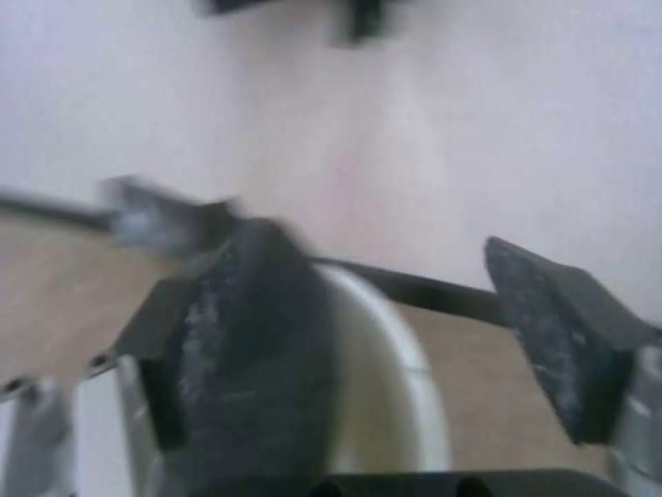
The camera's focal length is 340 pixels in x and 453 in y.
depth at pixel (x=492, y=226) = 52.4 cm
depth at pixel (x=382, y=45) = 40.2 cm
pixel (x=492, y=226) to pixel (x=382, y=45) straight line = 27.5 cm
